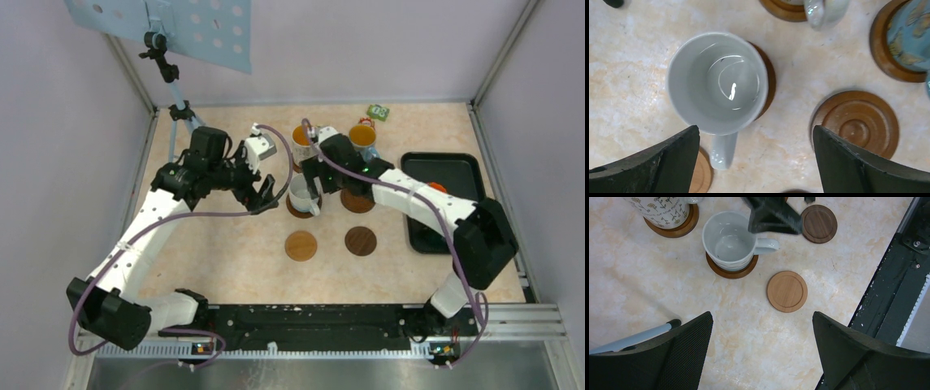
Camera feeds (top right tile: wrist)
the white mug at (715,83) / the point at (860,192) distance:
8.8 inches.
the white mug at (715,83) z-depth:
10.7 inches.
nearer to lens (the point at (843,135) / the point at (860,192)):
The point at (860,192).
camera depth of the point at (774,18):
10.4 inches.
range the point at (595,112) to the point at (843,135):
13.1 inches.
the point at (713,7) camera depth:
10.6 inches.
